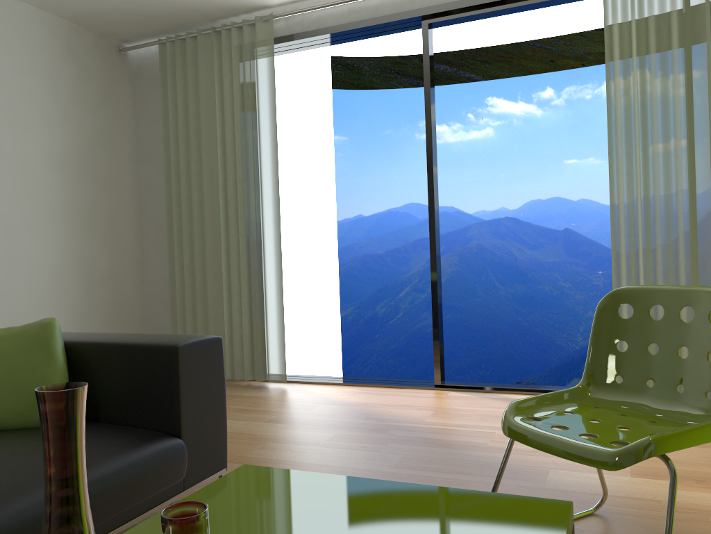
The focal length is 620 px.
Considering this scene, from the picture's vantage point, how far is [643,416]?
5.56 feet

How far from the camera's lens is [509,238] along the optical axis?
987 centimetres

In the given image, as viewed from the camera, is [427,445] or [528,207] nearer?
[427,445]

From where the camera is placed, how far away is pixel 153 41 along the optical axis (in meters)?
4.83

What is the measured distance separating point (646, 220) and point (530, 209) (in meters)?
6.50

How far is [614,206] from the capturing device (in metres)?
3.49

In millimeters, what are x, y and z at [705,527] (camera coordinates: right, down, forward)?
(1080, 803, 1902)

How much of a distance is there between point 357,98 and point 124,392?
28.9 feet

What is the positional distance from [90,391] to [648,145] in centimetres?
305

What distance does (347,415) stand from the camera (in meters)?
3.44

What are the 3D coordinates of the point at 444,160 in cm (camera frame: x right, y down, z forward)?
(147, -175, 1012)

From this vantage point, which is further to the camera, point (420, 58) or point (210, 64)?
point (420, 58)

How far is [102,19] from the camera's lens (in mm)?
4373

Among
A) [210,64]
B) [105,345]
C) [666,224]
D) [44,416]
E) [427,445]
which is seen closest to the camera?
[44,416]

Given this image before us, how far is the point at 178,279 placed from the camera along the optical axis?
15.3 ft

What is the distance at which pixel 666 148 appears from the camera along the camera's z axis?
336 cm

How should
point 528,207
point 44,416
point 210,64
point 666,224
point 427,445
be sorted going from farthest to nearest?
point 528,207 > point 210,64 > point 666,224 > point 427,445 > point 44,416

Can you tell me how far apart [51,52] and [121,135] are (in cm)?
77

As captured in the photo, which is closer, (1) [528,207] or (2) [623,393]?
(2) [623,393]

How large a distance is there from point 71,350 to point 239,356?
239 centimetres

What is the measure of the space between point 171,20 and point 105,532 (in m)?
3.79

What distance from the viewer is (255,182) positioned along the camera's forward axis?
4.38m

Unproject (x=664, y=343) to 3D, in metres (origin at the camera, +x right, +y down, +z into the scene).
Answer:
(0.88, 0.22, 1.75)
